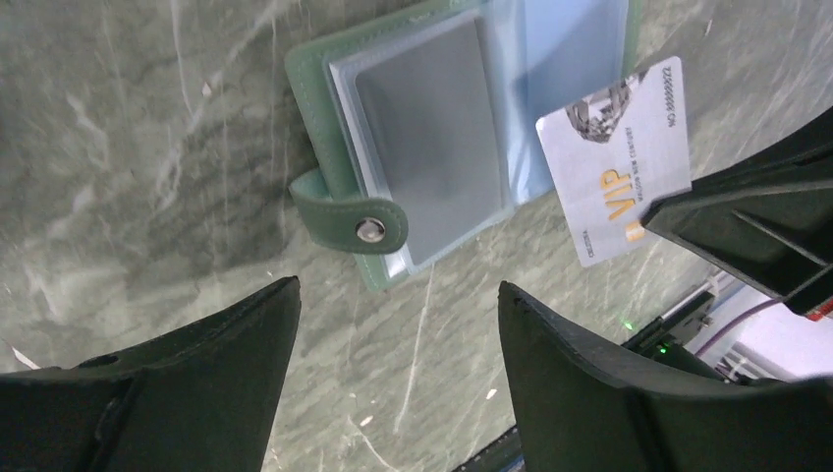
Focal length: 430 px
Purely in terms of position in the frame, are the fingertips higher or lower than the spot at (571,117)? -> lower
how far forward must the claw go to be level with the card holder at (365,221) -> 0.2 inches
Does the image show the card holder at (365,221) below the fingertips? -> no
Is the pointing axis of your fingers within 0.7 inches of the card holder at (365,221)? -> no
